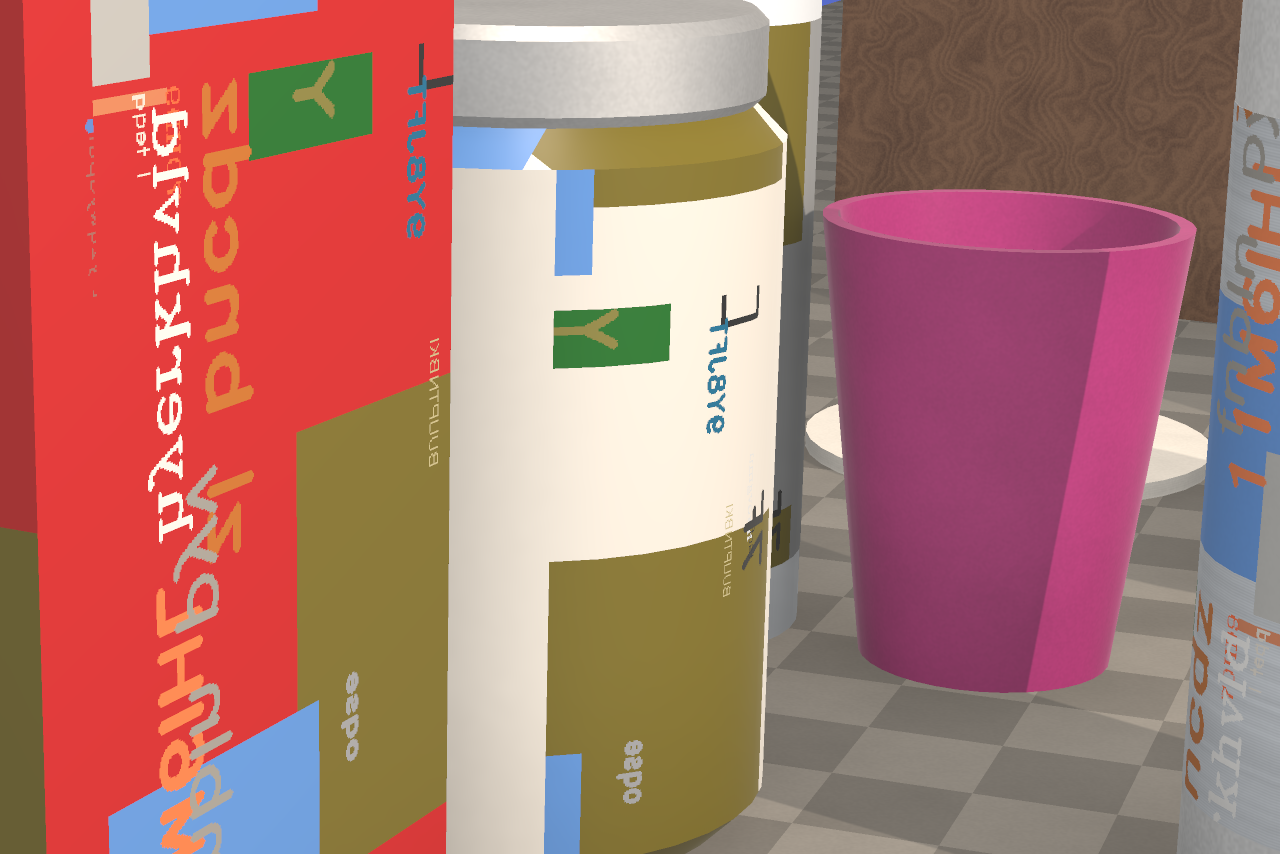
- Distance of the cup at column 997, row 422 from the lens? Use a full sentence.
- Along the camera's viewing axis, the cup at column 997, row 422 is 50.7 centimeters out.
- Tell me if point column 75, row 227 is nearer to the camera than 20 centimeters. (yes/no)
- No
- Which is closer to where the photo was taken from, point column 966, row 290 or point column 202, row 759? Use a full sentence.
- Between point column 966, row 290 and point column 202, row 759, the one that comes first in depth is point column 202, row 759.
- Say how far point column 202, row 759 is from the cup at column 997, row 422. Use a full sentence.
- The segment joining point column 202, row 759 and the cup at column 997, row 422 has a length of 21.6 centimeters.
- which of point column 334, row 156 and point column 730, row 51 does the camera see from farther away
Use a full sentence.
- In this photo, of point column 334, row 156 and point column 730, row 51, the more distant one is point column 730, row 51.
